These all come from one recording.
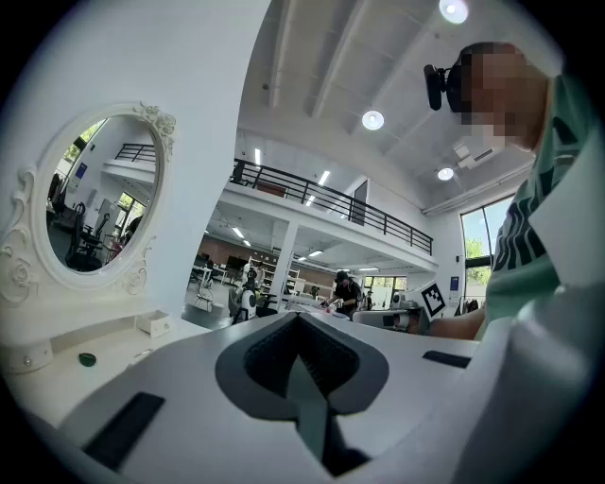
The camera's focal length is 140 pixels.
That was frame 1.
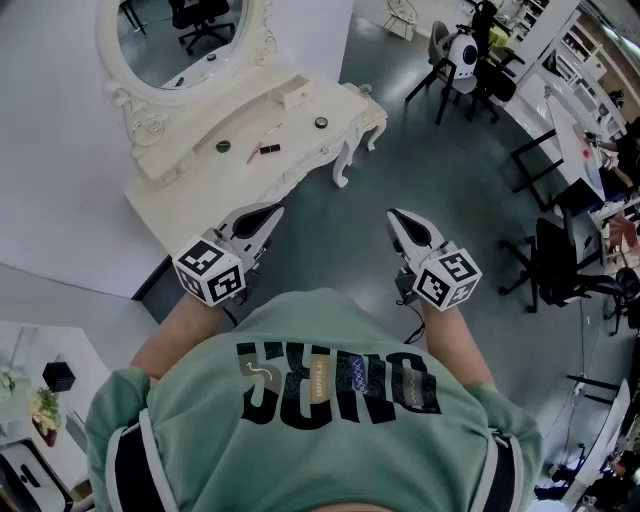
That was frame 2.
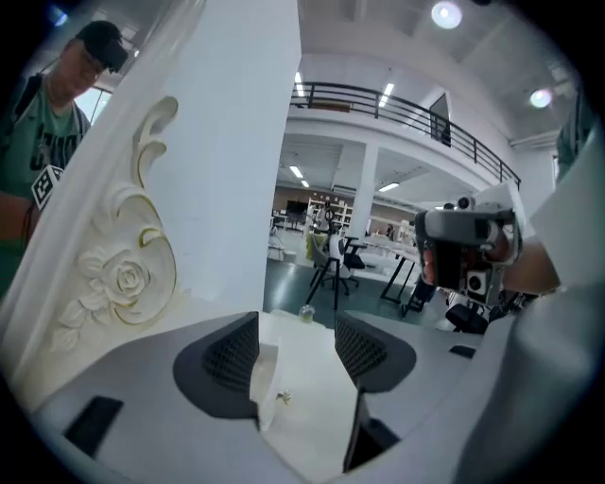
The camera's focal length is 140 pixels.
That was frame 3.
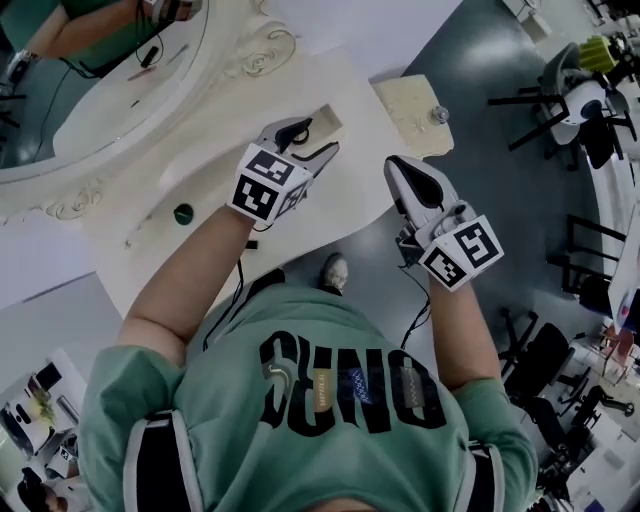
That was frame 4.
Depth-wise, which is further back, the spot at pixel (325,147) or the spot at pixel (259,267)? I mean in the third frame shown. The spot at pixel (325,147) is more distant.
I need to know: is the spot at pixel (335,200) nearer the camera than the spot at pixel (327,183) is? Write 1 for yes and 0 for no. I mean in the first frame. 1
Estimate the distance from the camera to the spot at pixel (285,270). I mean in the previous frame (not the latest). Maybe 2.33 metres.
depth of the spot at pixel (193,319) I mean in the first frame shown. Maybe 1.90 metres.
